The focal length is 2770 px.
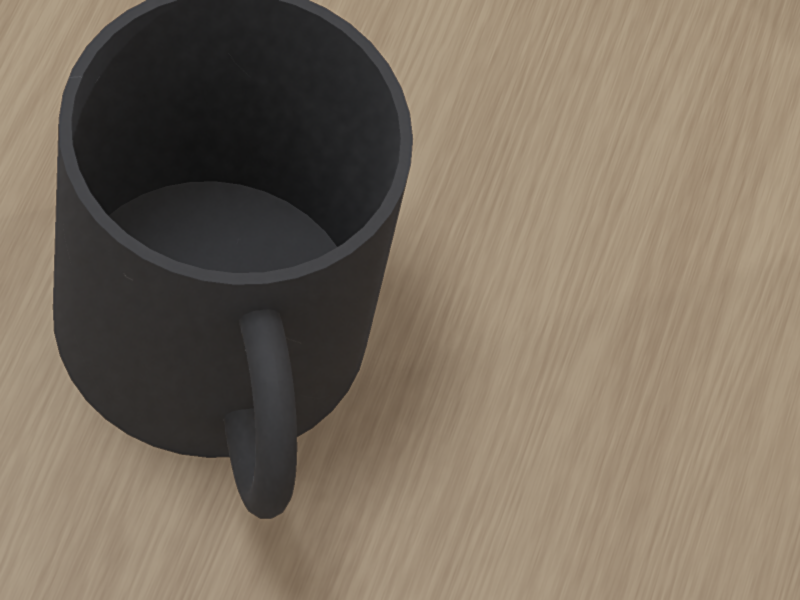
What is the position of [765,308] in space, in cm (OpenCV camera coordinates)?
(10.0, 0.2, 75.9)

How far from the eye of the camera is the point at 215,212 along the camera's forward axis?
747 millimetres

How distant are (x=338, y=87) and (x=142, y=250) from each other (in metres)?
0.08

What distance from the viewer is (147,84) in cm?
69.8

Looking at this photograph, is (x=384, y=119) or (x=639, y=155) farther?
(x=639, y=155)

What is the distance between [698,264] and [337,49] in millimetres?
138

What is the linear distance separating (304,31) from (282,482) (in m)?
0.11

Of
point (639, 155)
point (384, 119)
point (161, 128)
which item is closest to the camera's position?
point (384, 119)

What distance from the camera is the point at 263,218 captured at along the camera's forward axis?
748 mm

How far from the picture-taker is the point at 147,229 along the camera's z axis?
0.74 metres

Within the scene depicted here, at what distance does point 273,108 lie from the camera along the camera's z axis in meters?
0.72

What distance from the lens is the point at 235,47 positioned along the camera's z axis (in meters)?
0.69

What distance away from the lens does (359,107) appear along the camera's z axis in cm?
69.0

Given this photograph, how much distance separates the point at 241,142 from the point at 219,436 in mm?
82

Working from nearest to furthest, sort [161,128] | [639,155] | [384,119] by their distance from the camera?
[384,119]
[161,128]
[639,155]

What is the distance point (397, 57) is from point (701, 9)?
9.2 centimetres

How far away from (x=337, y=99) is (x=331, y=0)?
0.10 meters

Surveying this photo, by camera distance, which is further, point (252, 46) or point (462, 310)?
point (462, 310)

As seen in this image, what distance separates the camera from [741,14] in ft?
2.64

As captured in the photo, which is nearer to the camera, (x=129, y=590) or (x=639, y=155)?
(x=129, y=590)

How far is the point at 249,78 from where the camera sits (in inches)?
27.83

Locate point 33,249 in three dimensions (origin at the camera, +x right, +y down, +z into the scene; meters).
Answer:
(-0.098, -0.014, 0.740)

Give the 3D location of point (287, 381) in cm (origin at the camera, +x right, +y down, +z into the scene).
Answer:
(-2.6, 1.9, 64.0)
